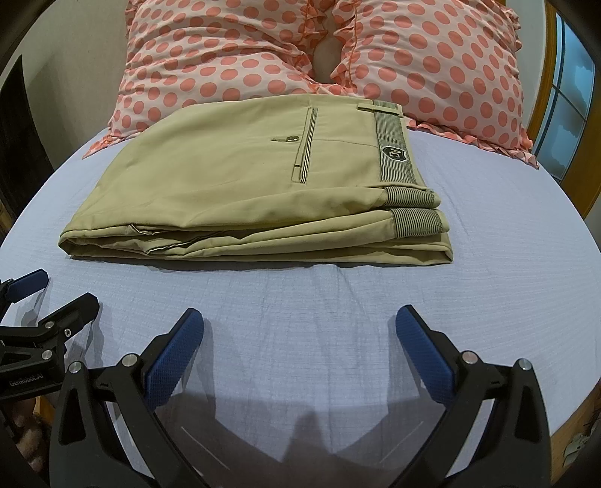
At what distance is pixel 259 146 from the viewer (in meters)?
0.188

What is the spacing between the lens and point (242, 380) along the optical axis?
0.308 feet

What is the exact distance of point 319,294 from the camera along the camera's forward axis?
0.124m

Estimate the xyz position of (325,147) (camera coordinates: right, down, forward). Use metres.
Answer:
(0.021, -0.083, 0.186)

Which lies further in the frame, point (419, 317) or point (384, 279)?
point (384, 279)

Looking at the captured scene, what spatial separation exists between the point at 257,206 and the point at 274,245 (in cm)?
2.4

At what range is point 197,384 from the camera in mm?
91

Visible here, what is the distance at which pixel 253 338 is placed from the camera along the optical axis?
0.355 ft

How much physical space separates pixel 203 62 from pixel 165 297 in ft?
1.316

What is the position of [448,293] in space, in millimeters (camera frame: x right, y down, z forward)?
(92, 31, 121)

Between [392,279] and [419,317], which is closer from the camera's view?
[419,317]

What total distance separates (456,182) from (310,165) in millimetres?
162

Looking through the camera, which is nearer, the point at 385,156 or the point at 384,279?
the point at 384,279

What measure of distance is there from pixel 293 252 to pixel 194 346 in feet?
0.252

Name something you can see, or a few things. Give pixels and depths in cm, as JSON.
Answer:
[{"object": "pants", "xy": [233, 180], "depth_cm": 15.8}, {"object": "dotted pillows", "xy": [225, 56], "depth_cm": 29.2}]

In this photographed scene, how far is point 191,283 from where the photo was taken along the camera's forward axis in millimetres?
127

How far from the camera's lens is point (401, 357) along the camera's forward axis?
100 millimetres

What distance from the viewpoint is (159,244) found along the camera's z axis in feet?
0.410
